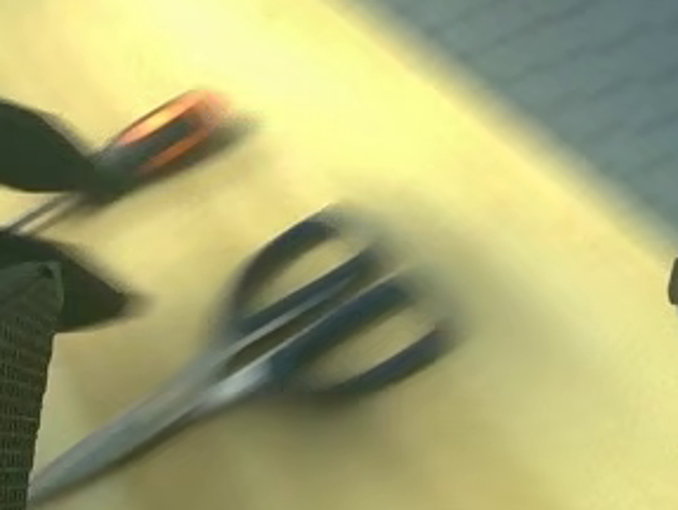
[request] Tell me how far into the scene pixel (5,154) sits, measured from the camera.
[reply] approximately 30.6 cm
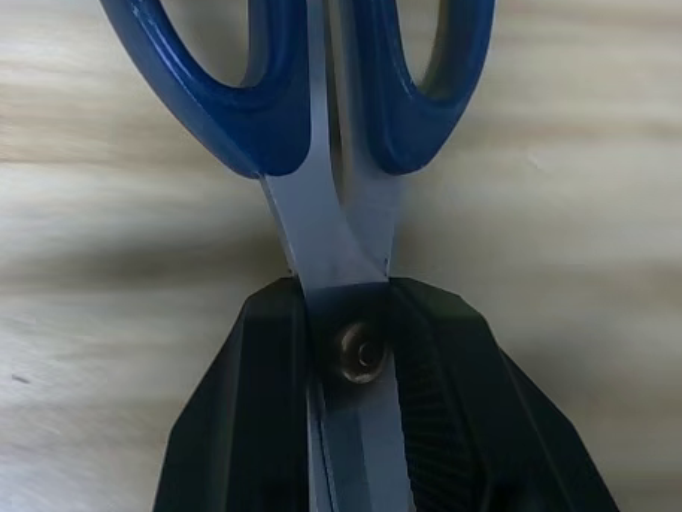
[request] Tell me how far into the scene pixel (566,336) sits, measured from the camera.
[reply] approximately 12.6 cm
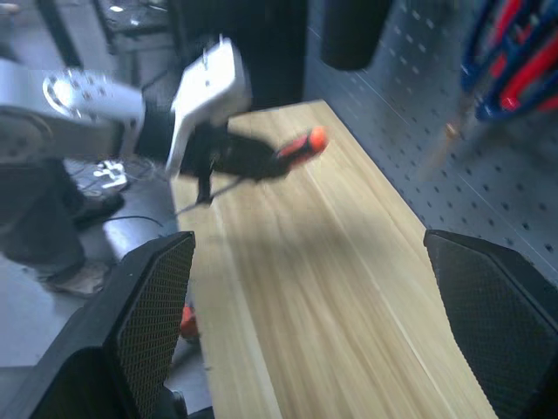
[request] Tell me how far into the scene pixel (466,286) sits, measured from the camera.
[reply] approximately 8.3 cm
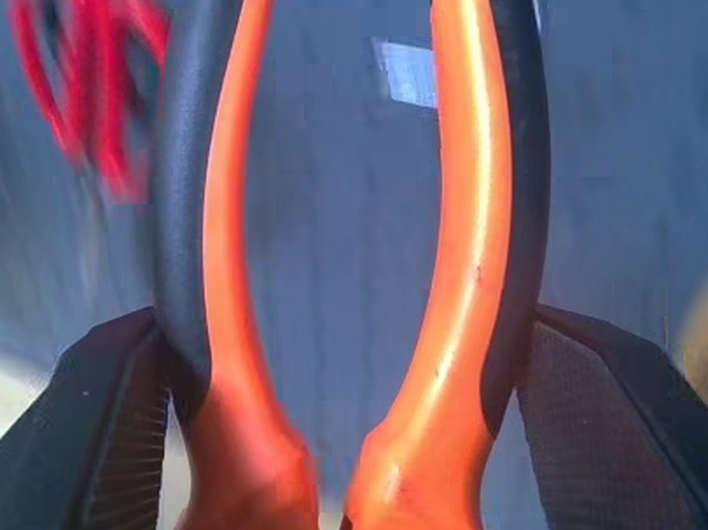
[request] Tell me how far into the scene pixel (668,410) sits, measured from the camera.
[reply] approximately 7.4 cm
